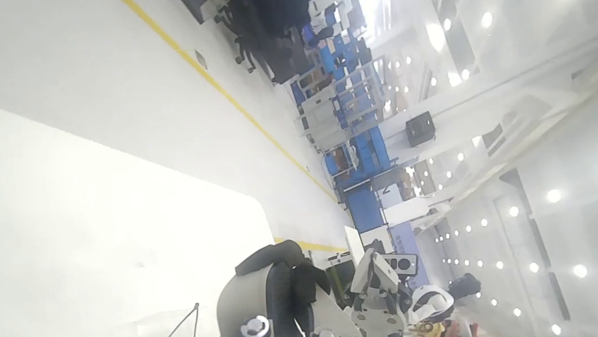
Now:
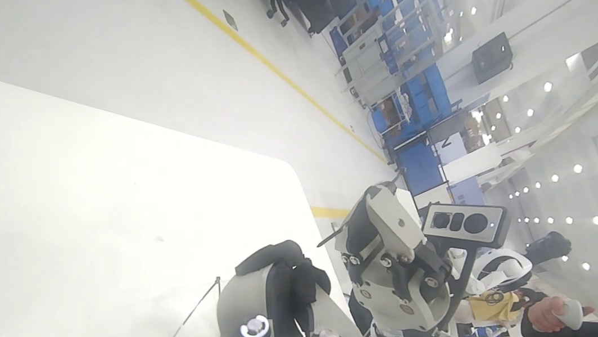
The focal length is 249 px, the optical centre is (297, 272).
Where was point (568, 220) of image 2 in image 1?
[479, 263]
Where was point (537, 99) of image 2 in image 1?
[453, 165]
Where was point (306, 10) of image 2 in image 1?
[271, 63]
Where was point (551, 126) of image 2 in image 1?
[464, 188]
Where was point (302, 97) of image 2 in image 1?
[264, 135]
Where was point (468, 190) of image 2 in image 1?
[403, 232]
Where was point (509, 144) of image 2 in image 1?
[434, 197]
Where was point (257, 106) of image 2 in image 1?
[222, 138]
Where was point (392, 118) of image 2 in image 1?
[342, 165]
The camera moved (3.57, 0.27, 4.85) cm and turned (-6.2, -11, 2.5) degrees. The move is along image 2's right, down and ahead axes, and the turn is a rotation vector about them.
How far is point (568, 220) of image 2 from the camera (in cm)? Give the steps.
Same point in image 1: (479, 263)
Lens distortion: small
Without the rotation = (479, 263) rotated by (6.2, 11, -2.5) degrees = (567, 221)
Disparity in x = 567 - 568 = -1 px, too small to triangulate
Estimated depth ≈ 619.5 cm
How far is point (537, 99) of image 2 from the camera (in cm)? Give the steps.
Same point in image 1: (453, 165)
Lens distortion: small
Without the rotation = (453, 165) rotated by (6.2, 11, -2.5) degrees = (536, 100)
Disparity in x = 536 - 537 = -1 px, too small to triangulate
Estimated depth ≈ 594.4 cm
